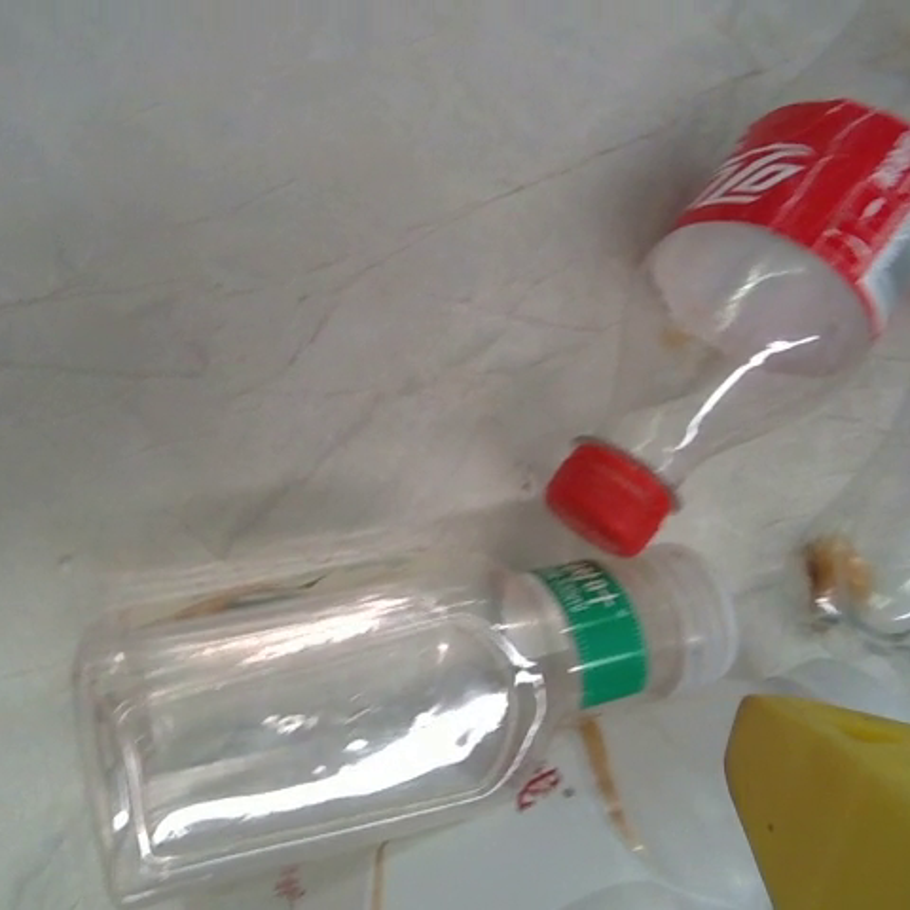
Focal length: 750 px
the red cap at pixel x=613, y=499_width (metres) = 0.029
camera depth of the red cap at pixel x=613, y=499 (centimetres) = 18.5
